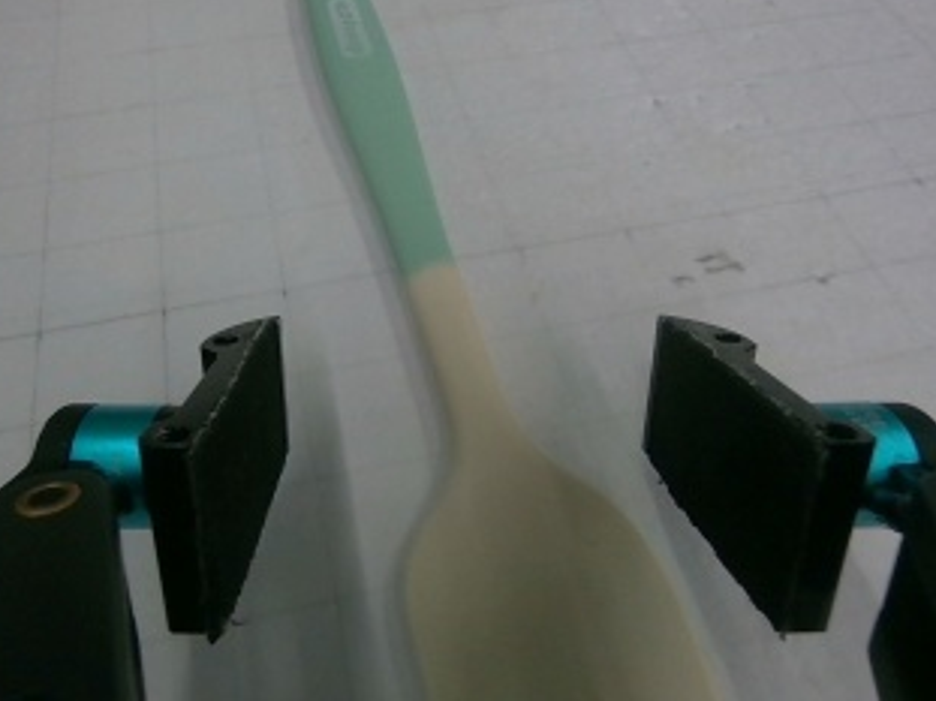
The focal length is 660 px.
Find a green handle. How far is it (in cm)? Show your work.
Pixel: (359, 61)
Edges: (348, 130), (408, 110)
Size in the image = sqrt((408 - 348)^2 + (130 - 110)^2) = 63 px
Actual size ≈ 1.5 cm
Depth = focal length * actual size / size in the image = 660 * 1.5 / 63 = 15.7 cm
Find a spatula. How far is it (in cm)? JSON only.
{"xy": [549, 621], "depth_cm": 9.9}
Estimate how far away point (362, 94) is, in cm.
15.5
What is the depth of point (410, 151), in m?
0.146
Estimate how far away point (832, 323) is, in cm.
12.7
